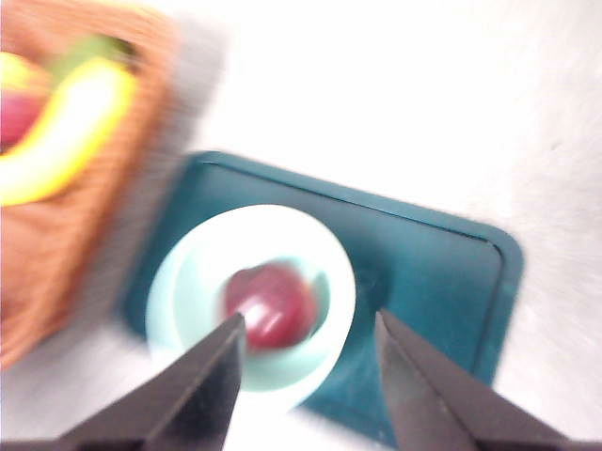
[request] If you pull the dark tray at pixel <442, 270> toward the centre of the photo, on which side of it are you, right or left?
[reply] Left
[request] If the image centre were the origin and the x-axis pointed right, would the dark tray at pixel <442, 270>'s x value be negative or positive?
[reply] Positive
